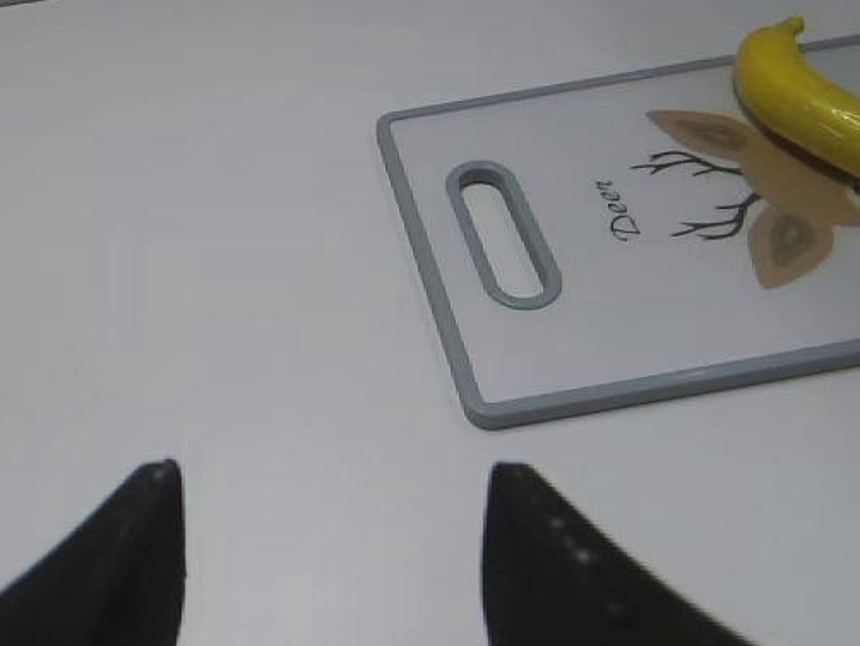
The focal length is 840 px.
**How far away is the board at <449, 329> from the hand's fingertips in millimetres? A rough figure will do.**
About 301 mm

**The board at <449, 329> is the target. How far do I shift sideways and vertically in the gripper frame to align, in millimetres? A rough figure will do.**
Right 62 mm, then down 86 mm

